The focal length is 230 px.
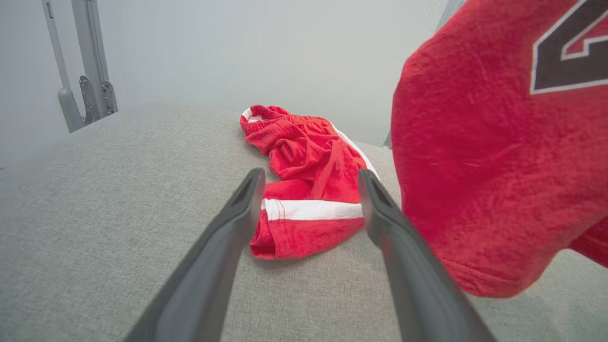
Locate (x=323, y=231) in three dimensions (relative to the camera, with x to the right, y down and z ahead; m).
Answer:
(0.019, 0.066, 0.224)

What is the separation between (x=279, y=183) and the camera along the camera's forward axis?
270mm

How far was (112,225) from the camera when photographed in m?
0.206

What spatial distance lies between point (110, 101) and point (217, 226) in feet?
3.257

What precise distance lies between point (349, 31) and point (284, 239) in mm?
641

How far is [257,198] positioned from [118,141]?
32.8 cm

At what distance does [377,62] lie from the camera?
0.684 m

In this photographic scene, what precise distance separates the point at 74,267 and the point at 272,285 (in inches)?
6.23

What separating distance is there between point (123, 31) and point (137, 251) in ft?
2.574

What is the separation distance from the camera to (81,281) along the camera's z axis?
0.167 metres

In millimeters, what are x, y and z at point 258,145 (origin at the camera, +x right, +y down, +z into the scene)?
(-63, -26, 323)

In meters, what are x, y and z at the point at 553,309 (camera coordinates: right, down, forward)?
(0.268, 0.157, 0.229)

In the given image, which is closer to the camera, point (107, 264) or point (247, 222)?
point (247, 222)

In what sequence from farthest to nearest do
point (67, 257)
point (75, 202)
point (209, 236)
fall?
1. point (75, 202)
2. point (67, 257)
3. point (209, 236)

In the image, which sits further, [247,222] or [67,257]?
[67,257]

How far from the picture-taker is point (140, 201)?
233 mm

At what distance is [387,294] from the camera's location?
8.25 inches

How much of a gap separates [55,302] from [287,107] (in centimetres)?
69.4

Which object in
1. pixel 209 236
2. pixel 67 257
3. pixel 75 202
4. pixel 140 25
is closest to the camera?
pixel 209 236

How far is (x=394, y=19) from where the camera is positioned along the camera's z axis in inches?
24.52

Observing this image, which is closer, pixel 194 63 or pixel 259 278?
pixel 259 278

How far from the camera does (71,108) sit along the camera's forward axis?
649 millimetres

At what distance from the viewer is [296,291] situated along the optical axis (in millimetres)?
196
